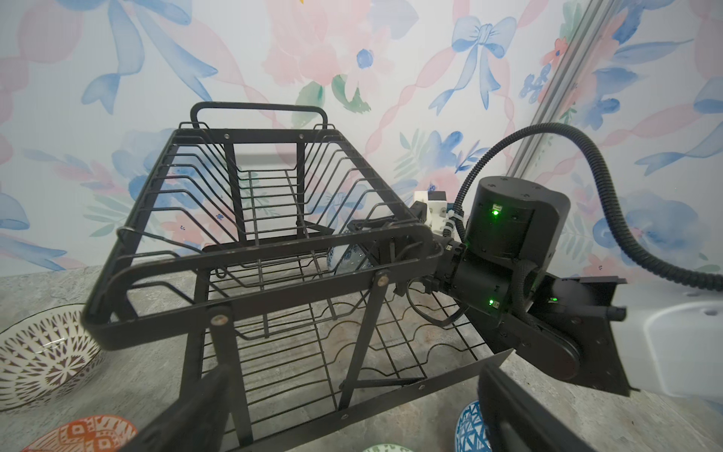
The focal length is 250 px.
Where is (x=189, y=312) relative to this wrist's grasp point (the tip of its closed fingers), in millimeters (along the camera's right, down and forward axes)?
(-81, -14, 31)

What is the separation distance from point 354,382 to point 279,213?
1.250ft

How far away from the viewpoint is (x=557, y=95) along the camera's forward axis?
1.921ft

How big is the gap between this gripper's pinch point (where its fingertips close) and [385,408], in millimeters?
254

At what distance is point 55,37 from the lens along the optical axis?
30.2 centimetres

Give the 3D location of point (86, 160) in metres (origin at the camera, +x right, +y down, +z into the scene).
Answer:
(-0.400, -0.101, 0.376)

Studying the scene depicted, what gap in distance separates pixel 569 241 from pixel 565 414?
0.410 meters

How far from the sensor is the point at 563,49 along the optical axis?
551 mm

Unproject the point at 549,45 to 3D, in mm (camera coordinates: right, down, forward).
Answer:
(412, -371, 537)

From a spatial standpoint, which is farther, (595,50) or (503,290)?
(595,50)

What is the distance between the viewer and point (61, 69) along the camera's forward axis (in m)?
0.317

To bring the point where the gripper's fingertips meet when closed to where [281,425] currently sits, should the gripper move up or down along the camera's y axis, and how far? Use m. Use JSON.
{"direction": "down", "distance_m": 0.164}

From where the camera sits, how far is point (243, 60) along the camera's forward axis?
37.8 centimetres

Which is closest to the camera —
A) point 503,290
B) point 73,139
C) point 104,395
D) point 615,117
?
point 503,290

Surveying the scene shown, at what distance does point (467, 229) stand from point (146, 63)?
455 mm

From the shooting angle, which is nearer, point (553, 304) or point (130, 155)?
point (553, 304)

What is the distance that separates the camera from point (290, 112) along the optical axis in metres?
0.440

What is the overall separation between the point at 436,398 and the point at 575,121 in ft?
2.102

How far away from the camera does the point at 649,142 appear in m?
0.475

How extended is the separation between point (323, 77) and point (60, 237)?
1.649 ft

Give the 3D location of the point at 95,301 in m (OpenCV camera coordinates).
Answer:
(-0.121, 0.030, 0.117)

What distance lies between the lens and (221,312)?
131 mm

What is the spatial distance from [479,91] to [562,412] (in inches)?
21.81

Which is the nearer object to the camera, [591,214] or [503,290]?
[503,290]

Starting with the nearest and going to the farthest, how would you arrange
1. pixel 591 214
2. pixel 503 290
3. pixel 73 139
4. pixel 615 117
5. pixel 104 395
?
pixel 503 290
pixel 104 395
pixel 73 139
pixel 615 117
pixel 591 214

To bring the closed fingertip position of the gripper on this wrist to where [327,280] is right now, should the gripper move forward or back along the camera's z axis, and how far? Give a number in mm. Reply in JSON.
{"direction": "forward", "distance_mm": 58}

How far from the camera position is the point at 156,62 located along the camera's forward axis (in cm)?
34.5
